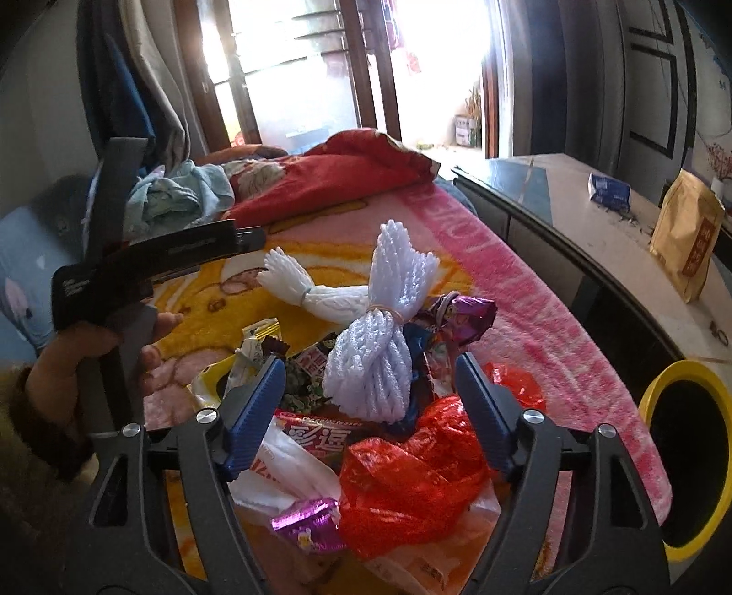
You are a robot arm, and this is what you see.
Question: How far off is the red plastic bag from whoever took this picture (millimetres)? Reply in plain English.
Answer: That's 100 mm.

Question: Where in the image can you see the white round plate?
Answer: I'd need a view that shows the white round plate, and this one doesn't.

